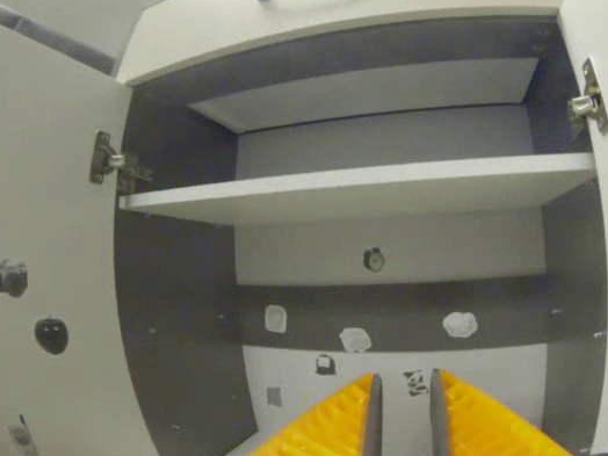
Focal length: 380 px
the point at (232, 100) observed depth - 18.6 inches
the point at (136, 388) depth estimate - 14.4 inches
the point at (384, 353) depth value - 20.5 inches
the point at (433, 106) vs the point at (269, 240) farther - the point at (269, 240)
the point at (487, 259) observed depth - 18.8 inches
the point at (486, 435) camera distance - 3.0 inches
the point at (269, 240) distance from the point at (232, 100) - 10.3 inches
